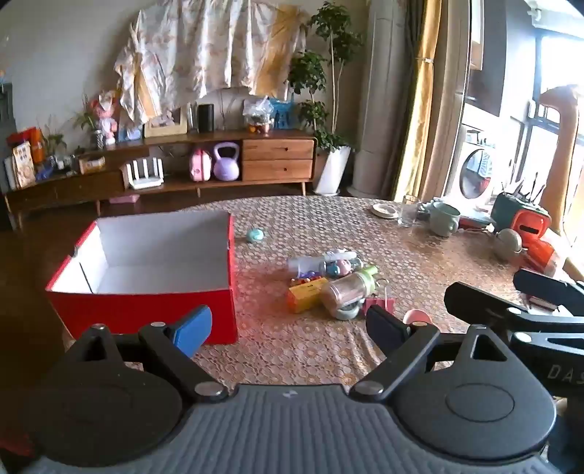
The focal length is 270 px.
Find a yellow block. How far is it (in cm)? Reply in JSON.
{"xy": [303, 296], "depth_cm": 41.9}
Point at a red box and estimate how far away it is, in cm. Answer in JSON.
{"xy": [132, 272], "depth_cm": 47.4}
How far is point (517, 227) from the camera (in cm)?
61.3
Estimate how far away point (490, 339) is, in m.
0.07
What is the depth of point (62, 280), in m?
0.30
